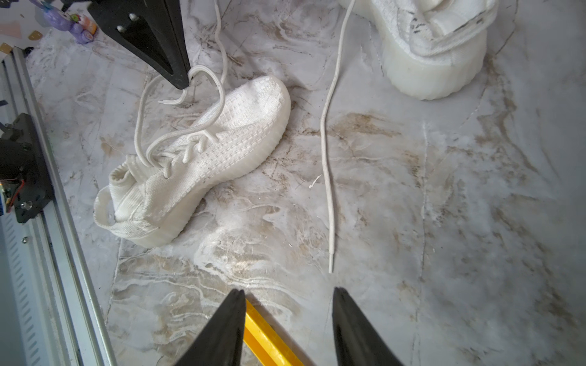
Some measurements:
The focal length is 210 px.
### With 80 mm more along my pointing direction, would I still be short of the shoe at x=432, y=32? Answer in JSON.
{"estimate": true}

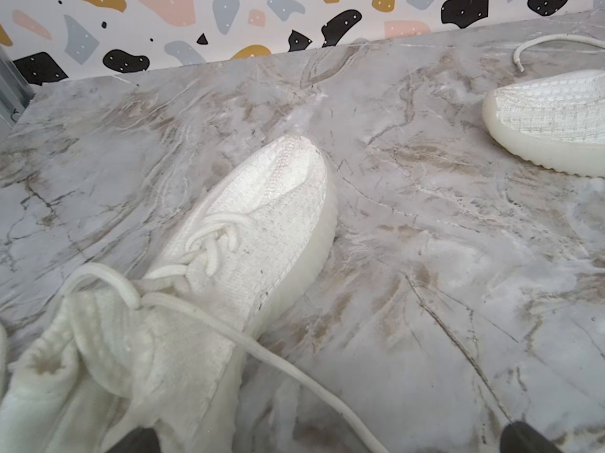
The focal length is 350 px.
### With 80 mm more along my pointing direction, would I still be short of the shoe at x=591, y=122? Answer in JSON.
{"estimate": true}

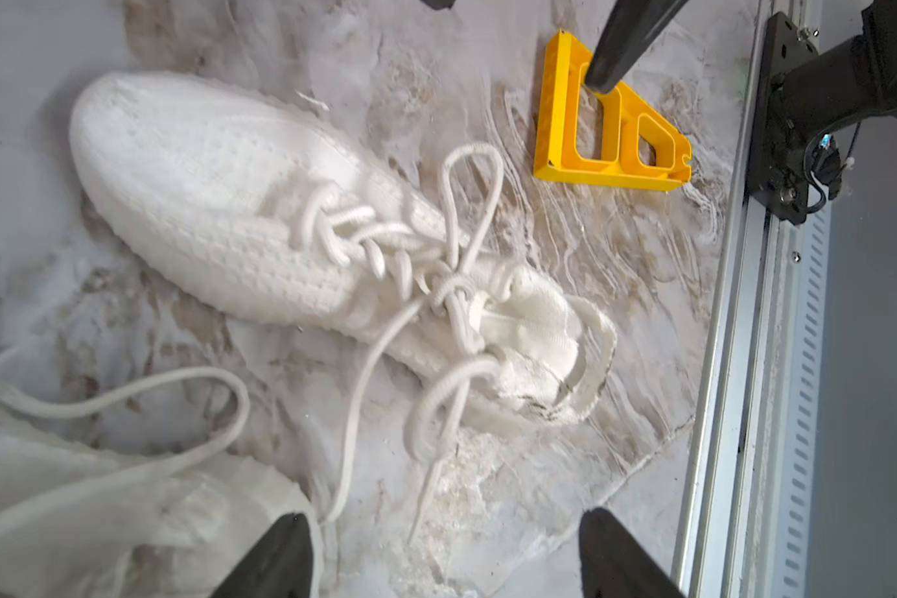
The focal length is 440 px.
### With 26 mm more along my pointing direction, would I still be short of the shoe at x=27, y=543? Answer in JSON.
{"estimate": false}

